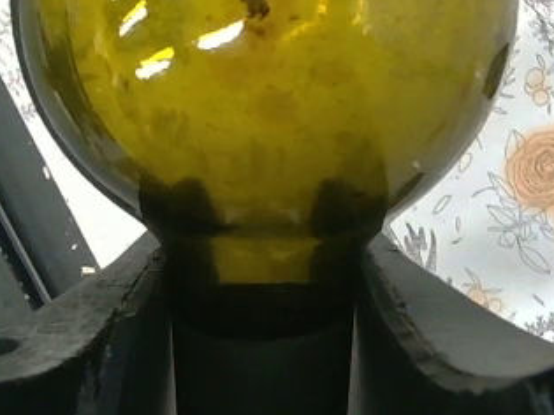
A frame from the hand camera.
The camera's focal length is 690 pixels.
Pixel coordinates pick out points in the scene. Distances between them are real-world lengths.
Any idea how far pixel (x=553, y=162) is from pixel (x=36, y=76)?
31.4 cm
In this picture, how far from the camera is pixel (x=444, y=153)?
9.3 cm
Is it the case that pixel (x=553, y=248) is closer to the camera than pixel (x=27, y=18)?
no
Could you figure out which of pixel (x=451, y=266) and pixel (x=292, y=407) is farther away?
pixel (x=451, y=266)
